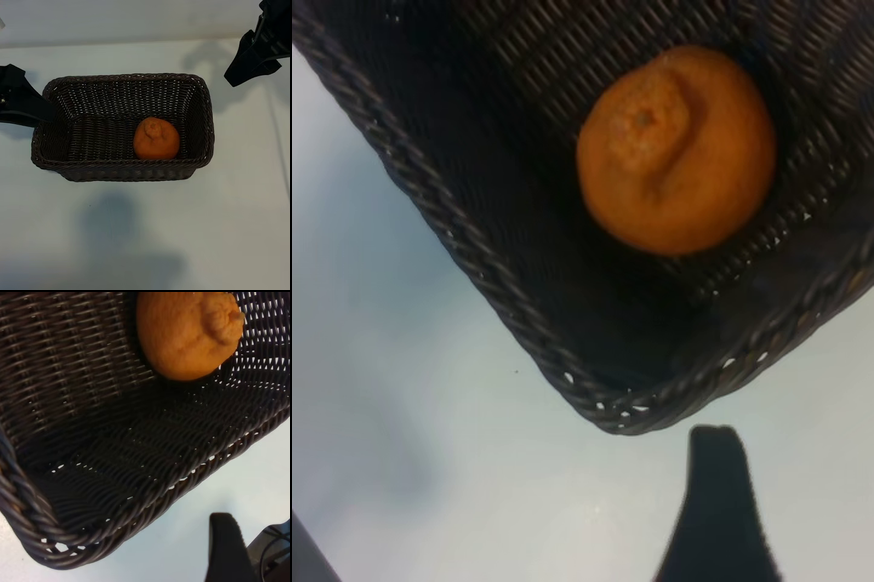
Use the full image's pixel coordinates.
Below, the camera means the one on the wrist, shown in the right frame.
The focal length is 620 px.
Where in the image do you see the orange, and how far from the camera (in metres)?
(676, 148), 0.266 metres

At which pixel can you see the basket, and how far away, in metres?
[617, 406], 0.225 metres

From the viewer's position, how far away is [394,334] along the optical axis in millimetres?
367

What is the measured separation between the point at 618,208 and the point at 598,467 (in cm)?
14.1

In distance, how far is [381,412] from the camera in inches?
14.35

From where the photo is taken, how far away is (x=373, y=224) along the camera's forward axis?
14.80 inches

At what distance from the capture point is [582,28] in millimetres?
337

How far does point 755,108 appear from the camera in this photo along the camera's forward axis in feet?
0.93

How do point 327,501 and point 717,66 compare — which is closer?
point 717,66

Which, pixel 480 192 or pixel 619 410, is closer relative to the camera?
pixel 619 410

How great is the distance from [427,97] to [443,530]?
22.9cm

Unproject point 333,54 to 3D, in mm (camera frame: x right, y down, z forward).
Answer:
(-108, -103, 276)

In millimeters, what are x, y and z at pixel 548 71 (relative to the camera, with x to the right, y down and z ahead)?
(-19, -121, 341)

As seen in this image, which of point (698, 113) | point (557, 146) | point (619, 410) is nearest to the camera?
point (619, 410)

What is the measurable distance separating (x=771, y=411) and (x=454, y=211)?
18.2cm

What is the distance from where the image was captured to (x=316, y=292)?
1.250 ft

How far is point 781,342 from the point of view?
0.21 metres

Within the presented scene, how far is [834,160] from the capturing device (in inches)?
11.82

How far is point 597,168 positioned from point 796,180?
102mm
